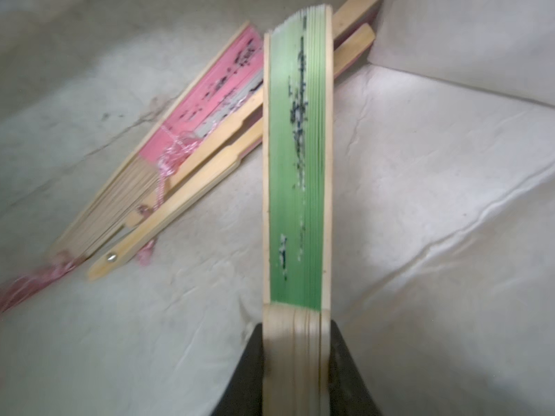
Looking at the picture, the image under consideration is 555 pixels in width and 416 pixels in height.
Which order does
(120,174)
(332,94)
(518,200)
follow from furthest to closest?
(120,174) → (518,200) → (332,94)

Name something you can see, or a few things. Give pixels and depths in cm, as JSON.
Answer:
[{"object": "plain bamboo fan", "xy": [198, 179], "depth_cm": 11.4}, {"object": "pink fan", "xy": [217, 94], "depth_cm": 11.1}, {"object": "green folding fan", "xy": [296, 162], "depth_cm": 7.9}]

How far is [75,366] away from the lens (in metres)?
0.129

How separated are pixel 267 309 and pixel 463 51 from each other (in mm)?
115

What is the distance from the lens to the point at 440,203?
104mm

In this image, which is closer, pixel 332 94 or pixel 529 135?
pixel 332 94

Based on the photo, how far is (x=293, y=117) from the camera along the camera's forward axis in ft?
0.261

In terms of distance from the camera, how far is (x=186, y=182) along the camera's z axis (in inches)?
4.61

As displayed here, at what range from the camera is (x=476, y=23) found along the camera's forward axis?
0.242 feet

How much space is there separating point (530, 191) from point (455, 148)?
0.110 feet

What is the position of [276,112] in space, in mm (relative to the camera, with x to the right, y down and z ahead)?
(0, -32, 83)

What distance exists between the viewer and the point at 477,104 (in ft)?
0.344

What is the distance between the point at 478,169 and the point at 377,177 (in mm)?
42

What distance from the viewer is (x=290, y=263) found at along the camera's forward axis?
0.081 meters

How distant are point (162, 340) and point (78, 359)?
0.047 metres

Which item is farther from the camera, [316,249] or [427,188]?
[427,188]

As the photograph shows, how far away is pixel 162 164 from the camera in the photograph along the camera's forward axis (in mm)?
119

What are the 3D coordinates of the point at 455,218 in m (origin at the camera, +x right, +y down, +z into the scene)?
(0.080, 0.004, 0.102)
